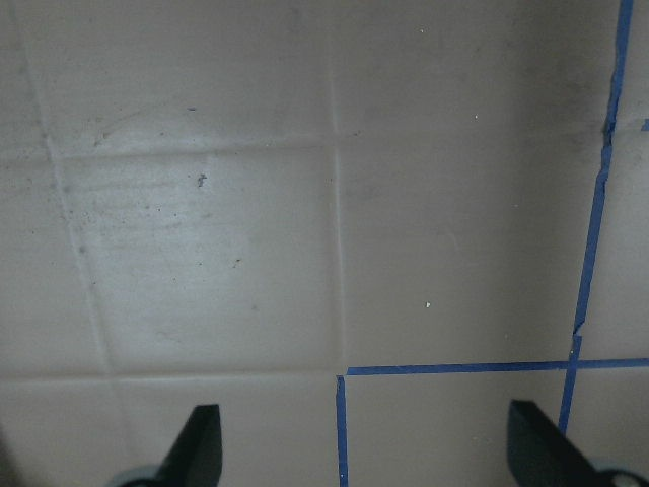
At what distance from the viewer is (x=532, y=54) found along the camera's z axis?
379mm

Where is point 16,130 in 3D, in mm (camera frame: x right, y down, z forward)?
(-277, -100, 415)

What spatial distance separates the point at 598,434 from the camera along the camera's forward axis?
51.6 centimetres

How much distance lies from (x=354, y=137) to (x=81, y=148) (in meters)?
0.244

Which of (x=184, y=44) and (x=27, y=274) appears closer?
(x=184, y=44)

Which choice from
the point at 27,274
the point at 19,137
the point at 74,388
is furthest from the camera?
the point at 74,388

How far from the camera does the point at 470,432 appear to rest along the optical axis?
0.513 m

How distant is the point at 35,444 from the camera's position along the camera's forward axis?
53.9 centimetres

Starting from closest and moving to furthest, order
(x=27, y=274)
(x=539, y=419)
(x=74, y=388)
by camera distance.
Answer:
(x=539, y=419) < (x=27, y=274) < (x=74, y=388)

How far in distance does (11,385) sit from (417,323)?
442 mm

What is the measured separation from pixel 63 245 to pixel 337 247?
265 mm

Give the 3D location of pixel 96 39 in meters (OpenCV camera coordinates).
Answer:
(-0.190, -0.167, 0.384)

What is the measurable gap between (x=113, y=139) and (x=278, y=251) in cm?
17.7

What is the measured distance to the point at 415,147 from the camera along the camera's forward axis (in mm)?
409

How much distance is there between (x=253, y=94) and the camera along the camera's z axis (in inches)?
15.66

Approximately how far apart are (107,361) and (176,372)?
7.4 cm

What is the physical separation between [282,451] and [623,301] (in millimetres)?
392

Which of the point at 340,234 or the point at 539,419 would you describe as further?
the point at 340,234

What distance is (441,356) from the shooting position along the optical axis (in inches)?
18.89

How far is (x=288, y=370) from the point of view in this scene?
49.3cm

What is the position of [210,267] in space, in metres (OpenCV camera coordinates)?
(-0.115, 0.024, 0.456)

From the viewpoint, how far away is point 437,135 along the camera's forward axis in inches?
15.92

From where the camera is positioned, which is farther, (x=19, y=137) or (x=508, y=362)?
(x=508, y=362)
